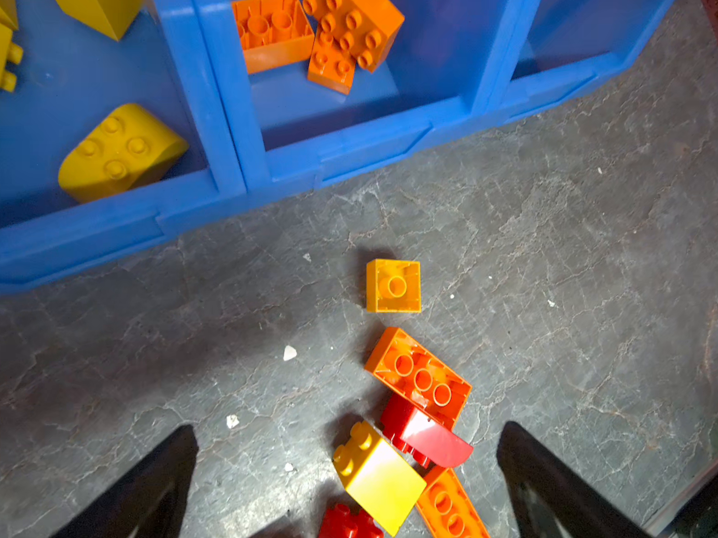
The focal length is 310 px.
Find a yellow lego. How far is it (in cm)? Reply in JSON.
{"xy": [379, 478], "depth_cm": 17.1}
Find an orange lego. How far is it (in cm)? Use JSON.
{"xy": [419, 378], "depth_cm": 20.3}
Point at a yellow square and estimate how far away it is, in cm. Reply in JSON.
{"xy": [393, 285], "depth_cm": 20.6}
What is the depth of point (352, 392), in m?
0.205
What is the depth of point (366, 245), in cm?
22.1
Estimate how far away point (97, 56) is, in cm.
18.5
